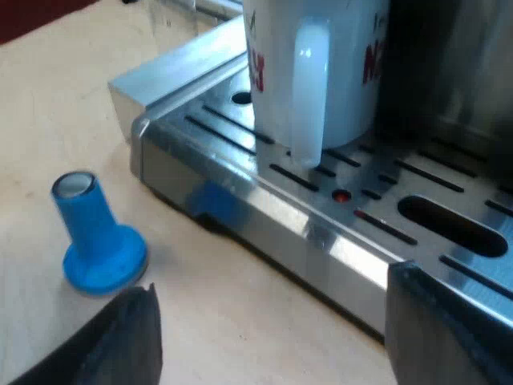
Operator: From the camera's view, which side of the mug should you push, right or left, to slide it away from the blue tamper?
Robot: left
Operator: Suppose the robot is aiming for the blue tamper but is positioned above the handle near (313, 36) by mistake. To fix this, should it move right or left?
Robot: left
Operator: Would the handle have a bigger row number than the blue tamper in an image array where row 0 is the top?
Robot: no
